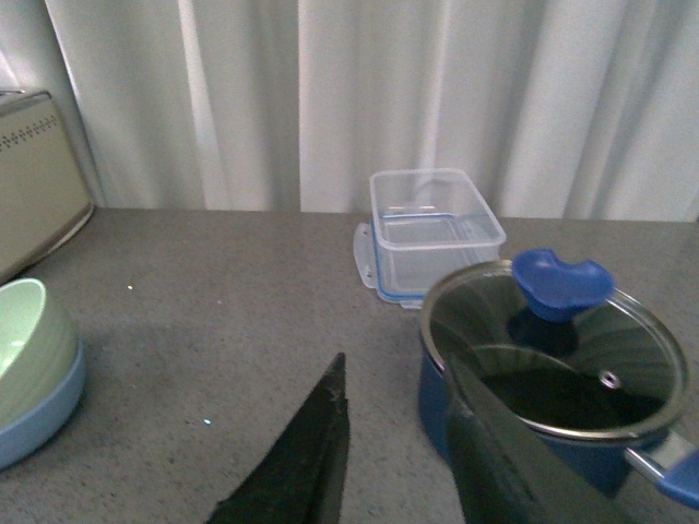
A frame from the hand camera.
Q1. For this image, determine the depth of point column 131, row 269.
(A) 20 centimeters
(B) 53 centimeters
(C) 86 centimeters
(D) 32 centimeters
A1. B

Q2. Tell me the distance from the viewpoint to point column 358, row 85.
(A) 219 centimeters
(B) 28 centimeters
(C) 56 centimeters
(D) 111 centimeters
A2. C

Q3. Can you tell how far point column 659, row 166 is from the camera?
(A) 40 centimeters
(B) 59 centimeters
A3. B

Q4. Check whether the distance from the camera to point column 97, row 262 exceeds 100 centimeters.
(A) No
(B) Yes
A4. A

